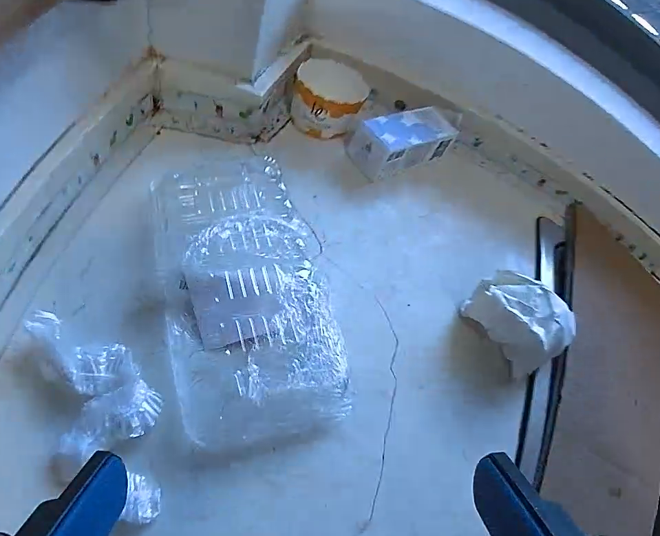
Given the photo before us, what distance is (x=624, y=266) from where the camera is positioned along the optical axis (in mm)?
377

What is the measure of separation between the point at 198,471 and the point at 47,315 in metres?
0.124

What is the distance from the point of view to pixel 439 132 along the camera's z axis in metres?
0.331

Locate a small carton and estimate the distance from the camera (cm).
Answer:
[400,140], 31.0 cm

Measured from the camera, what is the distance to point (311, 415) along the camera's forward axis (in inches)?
8.86

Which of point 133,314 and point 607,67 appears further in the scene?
point 607,67

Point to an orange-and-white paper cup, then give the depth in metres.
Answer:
(328,95), 0.302 metres

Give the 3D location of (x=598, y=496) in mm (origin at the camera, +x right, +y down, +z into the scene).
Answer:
(208, 159, 238)

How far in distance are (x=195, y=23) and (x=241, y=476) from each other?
298 millimetres

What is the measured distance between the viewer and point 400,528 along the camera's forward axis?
8.05 inches

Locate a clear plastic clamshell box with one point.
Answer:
(242, 312)

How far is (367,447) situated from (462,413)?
0.231 ft

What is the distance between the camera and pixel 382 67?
1.156 feet

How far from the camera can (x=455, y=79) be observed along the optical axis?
0.341 m

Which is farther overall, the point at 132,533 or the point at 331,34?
the point at 331,34

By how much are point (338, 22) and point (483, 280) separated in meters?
0.248

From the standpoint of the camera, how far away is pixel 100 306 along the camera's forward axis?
0.731 ft

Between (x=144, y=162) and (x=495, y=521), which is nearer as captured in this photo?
(x=495, y=521)

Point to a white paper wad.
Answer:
(521,315)

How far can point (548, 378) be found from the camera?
28.1 centimetres

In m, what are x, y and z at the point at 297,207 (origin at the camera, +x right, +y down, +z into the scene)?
(-0.022, -0.042, 0.296)
